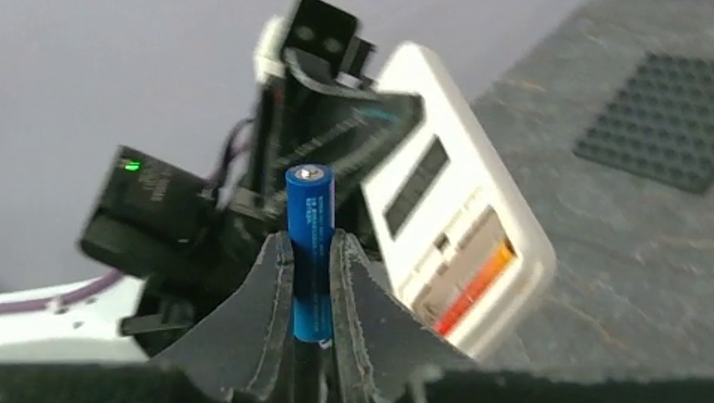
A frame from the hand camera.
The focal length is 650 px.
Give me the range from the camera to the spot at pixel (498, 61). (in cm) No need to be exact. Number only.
81
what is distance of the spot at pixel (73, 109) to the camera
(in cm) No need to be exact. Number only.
66
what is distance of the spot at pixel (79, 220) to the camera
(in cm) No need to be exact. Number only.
72
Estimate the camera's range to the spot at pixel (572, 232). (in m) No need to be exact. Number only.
0.57
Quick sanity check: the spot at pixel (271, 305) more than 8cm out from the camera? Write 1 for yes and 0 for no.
1
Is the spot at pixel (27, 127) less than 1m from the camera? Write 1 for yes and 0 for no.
1
